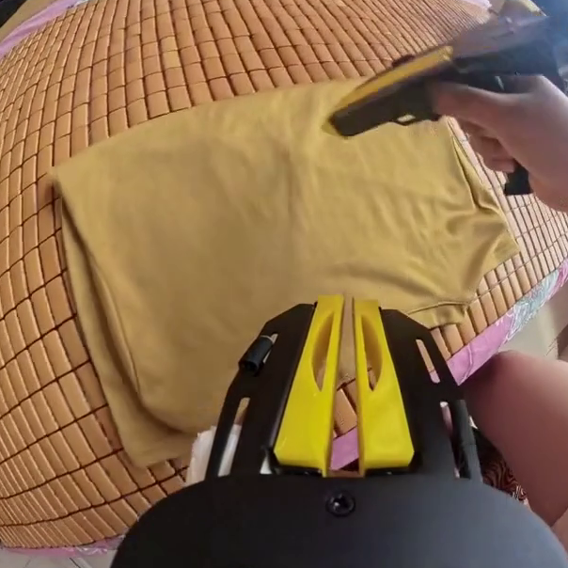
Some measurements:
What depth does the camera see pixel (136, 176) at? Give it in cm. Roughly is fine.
21 cm

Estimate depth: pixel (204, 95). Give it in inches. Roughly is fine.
9 in

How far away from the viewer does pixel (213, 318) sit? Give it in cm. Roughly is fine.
20 cm

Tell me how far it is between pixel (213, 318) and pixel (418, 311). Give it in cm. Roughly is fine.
18 cm

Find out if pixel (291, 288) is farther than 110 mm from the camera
yes

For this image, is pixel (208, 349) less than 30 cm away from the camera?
yes

